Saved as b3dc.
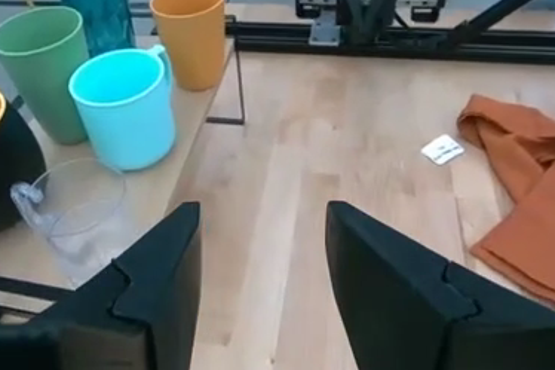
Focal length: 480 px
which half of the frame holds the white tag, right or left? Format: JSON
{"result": "right"}

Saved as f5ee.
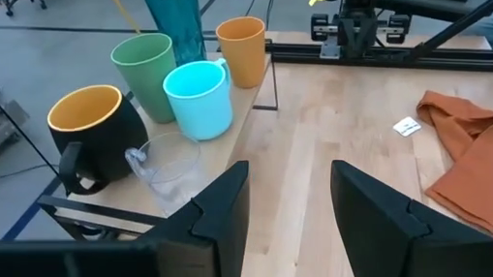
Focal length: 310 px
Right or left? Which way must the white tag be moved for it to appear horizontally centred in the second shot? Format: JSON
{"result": "left"}

